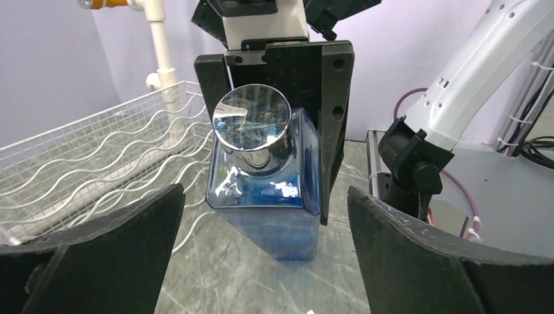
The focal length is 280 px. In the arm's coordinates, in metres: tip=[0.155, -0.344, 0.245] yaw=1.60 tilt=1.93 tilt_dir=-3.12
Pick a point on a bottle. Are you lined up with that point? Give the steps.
Bottle: at (264, 182)
Spot straight below the gripper: (264, 191)
Error right in the image ≈ 0.001 m
Error up in the image ≈ -0.007 m (measured parallel to the ground, though from here the point appears above the landing spot)
Image right, in the arm's axes = (cos(yaw), sin(yaw)) = (cos(1.60), sin(1.60)) = (-0.029, 1.000)
Image up, in the arm's axes = (-sin(yaw), cos(yaw)) = (-1.000, -0.029)
Move = error right × image right + error up × image up = 0.001 × (-0.029, 1.000) + (-0.007) × (-1.000, -0.029) = (0.007, 0.001) m
New position = tip + move = (0.155, -0.344) + (0.007, 0.001) = (0.162, -0.343) m
Length of the move = √(0.007² + 0.001²) = 0.007 m
Lined up (within 0.02 m)? 0.007 < 0.02, so yes
